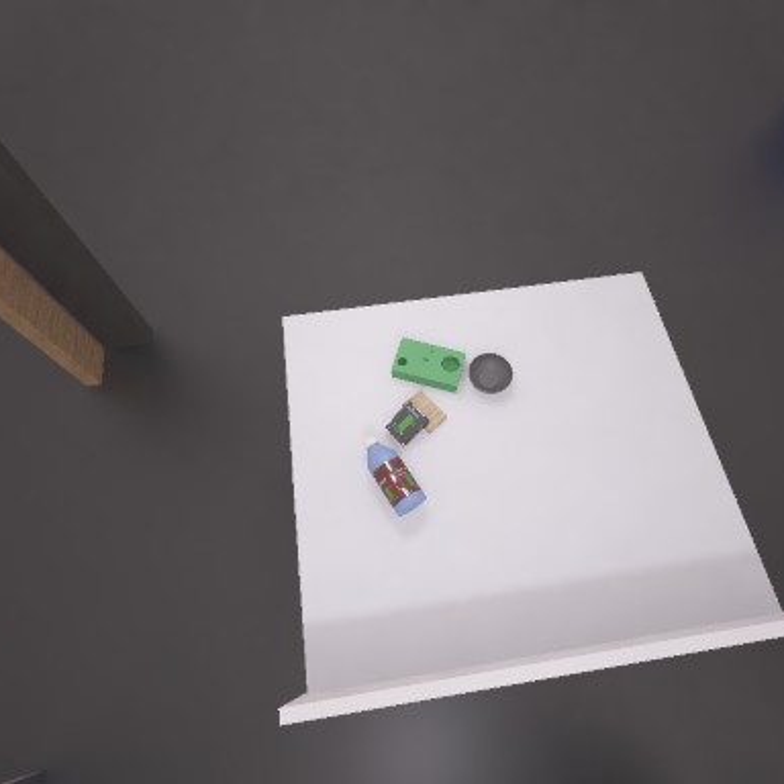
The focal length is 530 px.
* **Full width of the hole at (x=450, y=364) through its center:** 1.5 inches
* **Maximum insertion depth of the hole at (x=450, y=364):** 0.9 inches
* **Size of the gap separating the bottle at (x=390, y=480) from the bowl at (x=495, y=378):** 8.3 inches
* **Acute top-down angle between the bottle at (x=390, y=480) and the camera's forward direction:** 30°
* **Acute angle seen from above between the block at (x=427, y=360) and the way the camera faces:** 71°
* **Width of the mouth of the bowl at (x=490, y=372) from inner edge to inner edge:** 3.5 inches
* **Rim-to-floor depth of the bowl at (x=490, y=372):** 1.2 inches
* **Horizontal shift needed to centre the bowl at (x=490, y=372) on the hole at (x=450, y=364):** 3.3 inches
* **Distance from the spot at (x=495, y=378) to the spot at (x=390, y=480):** 12.8 inches
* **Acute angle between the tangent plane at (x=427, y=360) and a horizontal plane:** 0°
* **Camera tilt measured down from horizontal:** 65°
